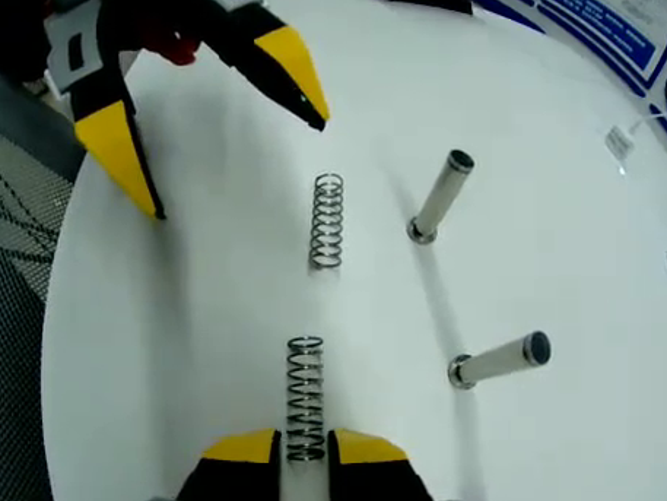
Question: Not the pixel distance, the real one: how far is pixel (181, 41) from pixel (432, 158)?
Answer: 6.8 in

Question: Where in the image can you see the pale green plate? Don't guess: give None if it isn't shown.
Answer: None

Question: Locate the table and estimate the distance from the camera (inches). Don't guess: give None if it isn't shown.
Answer: (199, 291), 5.5 in

